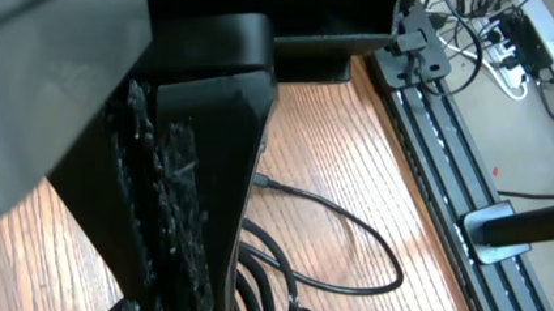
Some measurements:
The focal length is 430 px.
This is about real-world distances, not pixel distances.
point-to-point distance the spot at pixel 528,180–the spot at pixel 133,277: 1.615 m.
3D distance between the spot at pixel 310,268 and the spot at pixel 252,239: 0.056 m.
distant one of the spot at pixel 133,277, the spot at pixel 516,230: The spot at pixel 516,230.
